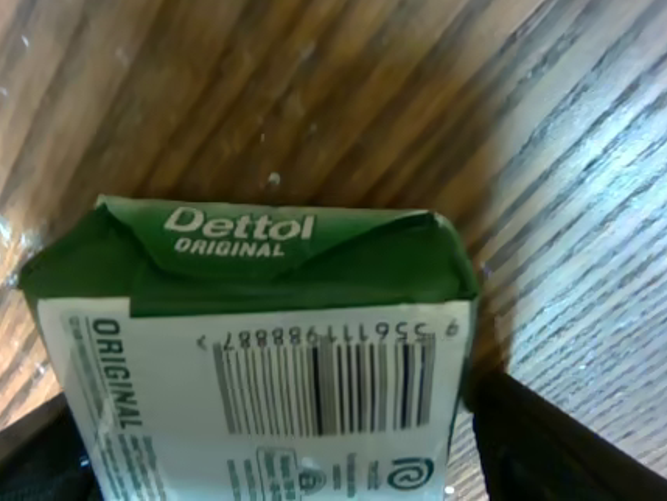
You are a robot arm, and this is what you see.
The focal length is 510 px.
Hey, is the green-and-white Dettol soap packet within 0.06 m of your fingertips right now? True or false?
true

